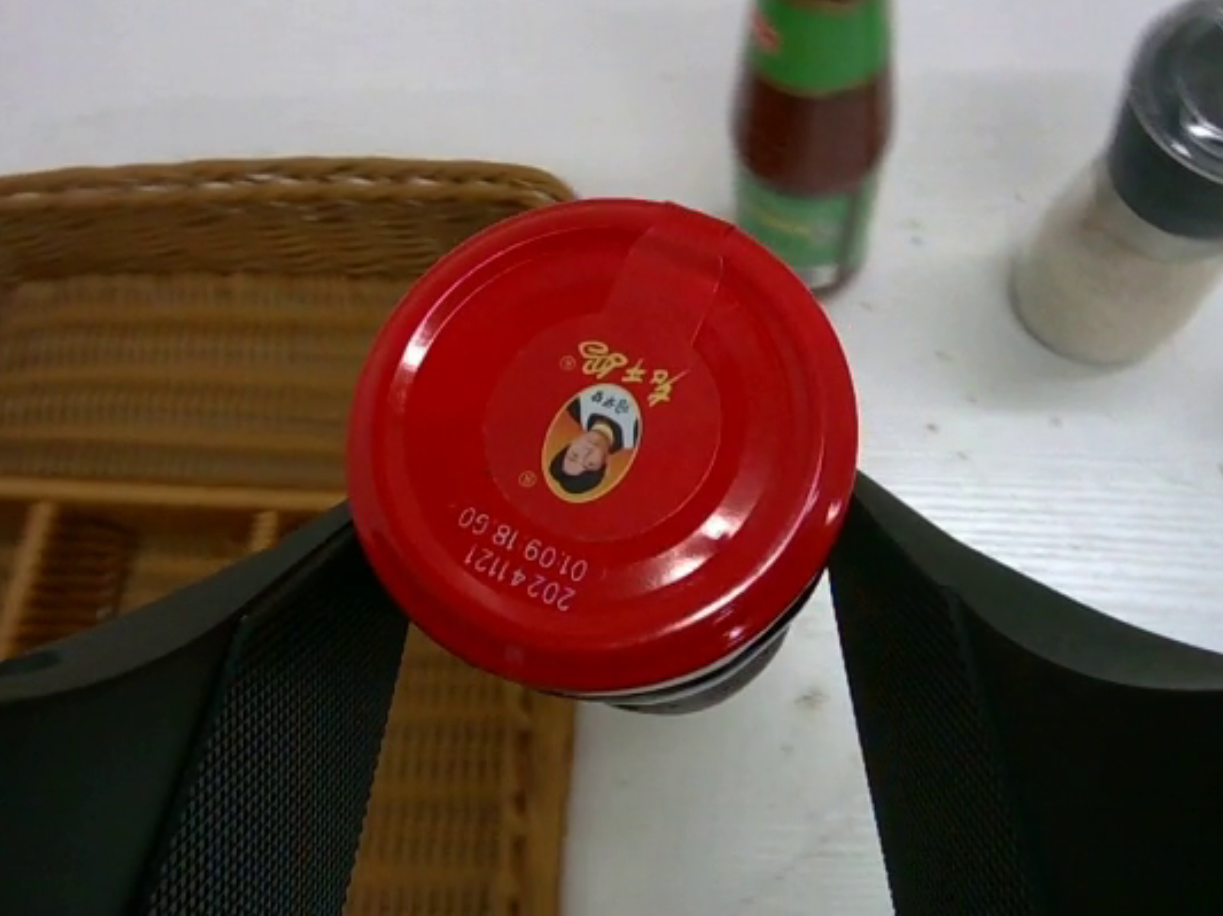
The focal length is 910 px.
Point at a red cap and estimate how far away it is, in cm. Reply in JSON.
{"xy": [604, 444], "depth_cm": 11.3}
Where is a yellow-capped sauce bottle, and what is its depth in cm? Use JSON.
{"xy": [813, 106], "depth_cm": 25.3}
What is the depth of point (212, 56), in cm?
44.9
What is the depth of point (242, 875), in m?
0.086
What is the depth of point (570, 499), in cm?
11.0
